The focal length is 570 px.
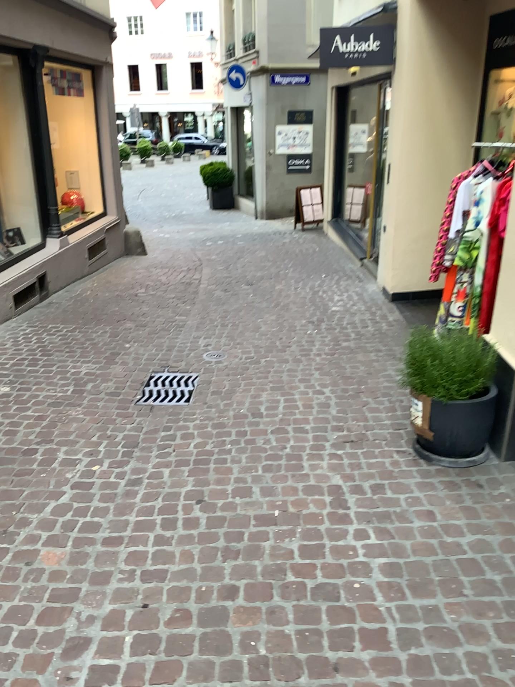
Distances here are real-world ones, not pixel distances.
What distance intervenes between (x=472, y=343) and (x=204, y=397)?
1.83 meters

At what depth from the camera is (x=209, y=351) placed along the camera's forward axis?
486cm

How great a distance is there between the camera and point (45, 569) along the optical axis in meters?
2.26

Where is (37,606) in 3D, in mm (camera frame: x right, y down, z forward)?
(-797, 985, 2076)

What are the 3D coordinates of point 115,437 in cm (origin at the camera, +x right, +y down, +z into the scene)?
(-84, 60, 338)

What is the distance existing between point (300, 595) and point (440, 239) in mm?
2282

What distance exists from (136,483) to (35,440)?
0.80 meters

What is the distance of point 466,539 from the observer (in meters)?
2.38

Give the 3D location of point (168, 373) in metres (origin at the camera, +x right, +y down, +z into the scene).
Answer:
(-0.68, 0.29, 4.40)

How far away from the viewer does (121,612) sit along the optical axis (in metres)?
2.05

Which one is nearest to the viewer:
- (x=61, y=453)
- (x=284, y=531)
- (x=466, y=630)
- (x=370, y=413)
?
(x=466, y=630)

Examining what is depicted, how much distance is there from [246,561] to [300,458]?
34.7 inches

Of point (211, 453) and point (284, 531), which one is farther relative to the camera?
point (211, 453)

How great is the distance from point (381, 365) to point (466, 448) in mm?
1545

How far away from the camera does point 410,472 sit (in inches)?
114

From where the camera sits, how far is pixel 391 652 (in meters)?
1.85

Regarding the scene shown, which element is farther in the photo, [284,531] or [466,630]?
[284,531]

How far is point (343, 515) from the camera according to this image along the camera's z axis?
257 centimetres

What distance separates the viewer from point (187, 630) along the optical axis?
6.40 ft

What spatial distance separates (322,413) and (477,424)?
106 centimetres

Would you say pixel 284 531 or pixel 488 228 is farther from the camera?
pixel 488 228

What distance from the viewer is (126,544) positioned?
2.41 m

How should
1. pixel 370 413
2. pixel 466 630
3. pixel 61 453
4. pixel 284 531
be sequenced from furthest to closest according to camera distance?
pixel 370 413 > pixel 61 453 > pixel 284 531 > pixel 466 630
